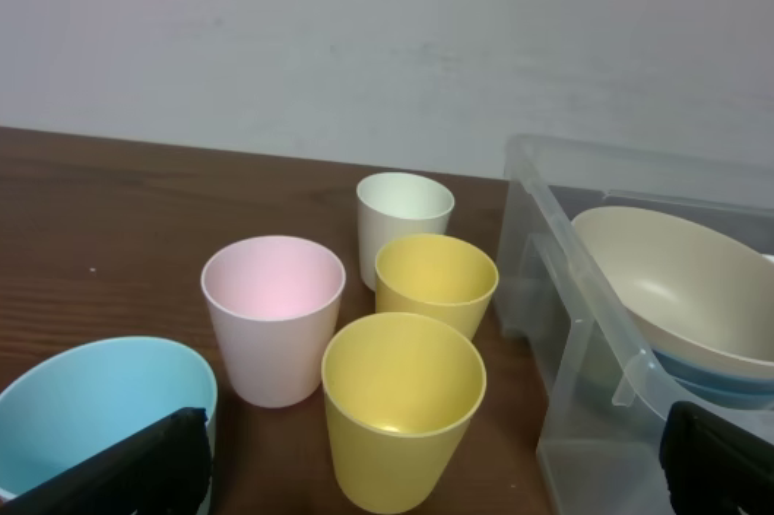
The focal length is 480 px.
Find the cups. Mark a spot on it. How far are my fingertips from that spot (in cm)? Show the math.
Where the fingertips would meet: pixel (422, 430), depth ≈ 9.5 cm
Cups: pixel (395, 458), depth ≈ 20.3 cm
Ahead = object depth - fingertip depth = 20.3 - 9.5 = 10.8 cm
Right of the fingertips ≈ -1.3 cm
Down from the fingertips ≈ 5.1 cm
Total distance = sqrt(ahead^2 + right^2 + down^2) = sqrt(10.8^2 + (-1.3)^2 + 5.1^2) = 12.0 cm
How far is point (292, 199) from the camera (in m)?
0.498
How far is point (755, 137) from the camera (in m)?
0.624
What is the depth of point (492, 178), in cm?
62.4
